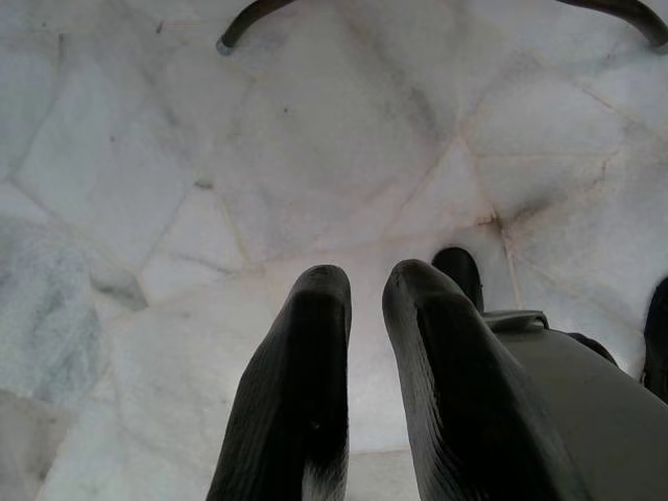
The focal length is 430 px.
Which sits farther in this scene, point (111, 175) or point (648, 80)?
point (111, 175)

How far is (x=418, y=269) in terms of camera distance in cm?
8.9

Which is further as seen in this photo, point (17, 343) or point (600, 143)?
point (17, 343)

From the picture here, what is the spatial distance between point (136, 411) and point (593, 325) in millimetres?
752

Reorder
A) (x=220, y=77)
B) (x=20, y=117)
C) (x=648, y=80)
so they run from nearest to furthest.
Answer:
(x=648, y=80)
(x=220, y=77)
(x=20, y=117)

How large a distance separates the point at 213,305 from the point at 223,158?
0.800 ft

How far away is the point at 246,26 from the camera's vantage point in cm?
64.7

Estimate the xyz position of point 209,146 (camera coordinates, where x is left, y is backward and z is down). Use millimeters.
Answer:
(213, -701, -170)

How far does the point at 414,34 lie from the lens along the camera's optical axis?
2.070 feet

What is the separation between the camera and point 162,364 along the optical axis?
2.409 ft

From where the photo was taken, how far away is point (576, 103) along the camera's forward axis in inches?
23.46

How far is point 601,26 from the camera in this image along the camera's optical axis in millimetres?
586

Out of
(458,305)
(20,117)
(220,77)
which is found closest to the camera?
(458,305)

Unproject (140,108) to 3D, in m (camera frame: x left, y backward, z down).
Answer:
(0.342, -0.733, -0.245)

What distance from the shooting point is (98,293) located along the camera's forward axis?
0.754 metres

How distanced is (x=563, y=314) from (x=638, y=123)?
282mm

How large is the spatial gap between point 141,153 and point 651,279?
0.810 metres

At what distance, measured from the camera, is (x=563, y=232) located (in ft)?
1.971

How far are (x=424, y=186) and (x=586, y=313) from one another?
289 millimetres

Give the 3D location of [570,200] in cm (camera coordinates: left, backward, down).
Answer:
(-32.8, -59.9, -6.9)

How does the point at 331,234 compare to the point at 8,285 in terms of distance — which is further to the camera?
the point at 8,285

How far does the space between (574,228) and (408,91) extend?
0.310 meters

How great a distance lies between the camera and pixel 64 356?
2.534 feet
